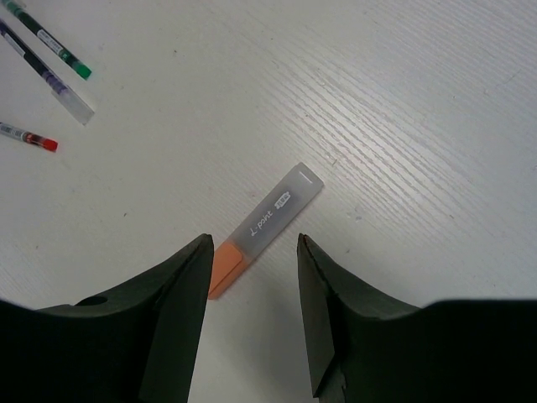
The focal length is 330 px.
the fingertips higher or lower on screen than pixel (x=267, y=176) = lower
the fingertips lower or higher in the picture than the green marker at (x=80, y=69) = lower
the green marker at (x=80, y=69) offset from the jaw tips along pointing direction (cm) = 18
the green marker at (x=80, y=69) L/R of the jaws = left
